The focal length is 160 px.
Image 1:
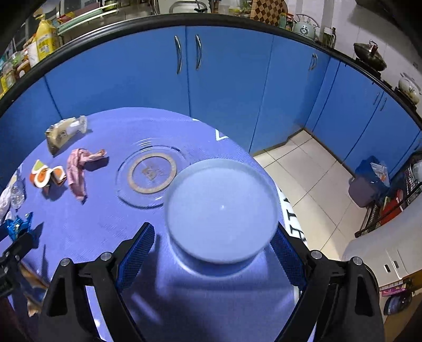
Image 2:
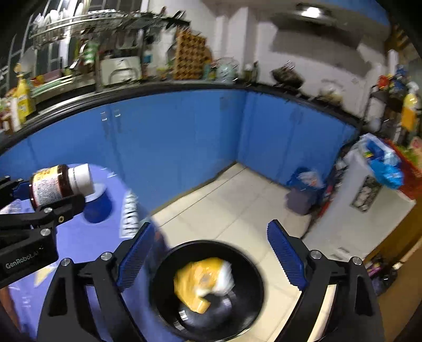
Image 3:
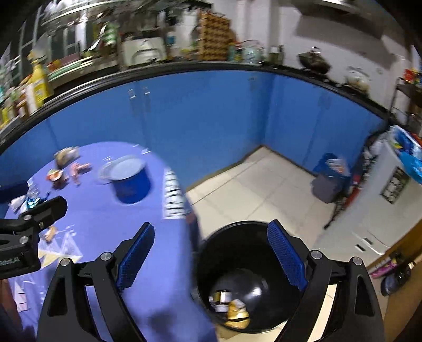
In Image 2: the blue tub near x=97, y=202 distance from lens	236 mm
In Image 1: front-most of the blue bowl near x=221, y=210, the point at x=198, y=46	The blue bowl near x=221, y=210
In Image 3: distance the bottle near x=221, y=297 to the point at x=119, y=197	370 mm
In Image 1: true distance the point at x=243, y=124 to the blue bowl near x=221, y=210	695 mm
